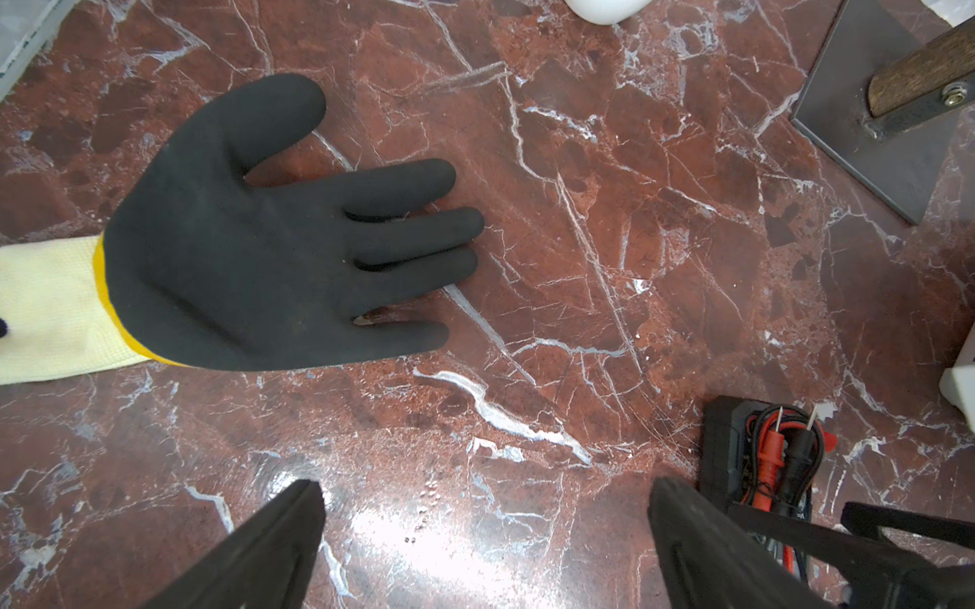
how much do we shift the wrist sideways to center the fingers on the multimeter located at (760, 459)
Reply in plain English. -> For the multimeter located at (760, 459): 16.1 cm to the right.
Is the black glove located at (263, 236) leftward or rightward of the gripper? Reply in plain English. -> The answer is left.
Say whether I should move up or down, in my camera's view, to point at the black glove located at (263, 236). Reply in plain English. -> Shift up, then it points at the black glove located at (263, 236).
How far is it, along the gripper's heading, from the fingertips to the black glove located at (263, 236)? Reply in plain English. -> Around 9.9 cm forward.
If the end effector travels 3.3 cm straight along where it's pointed, does it stop short of the multimeter located at (760, 459)? -> Yep
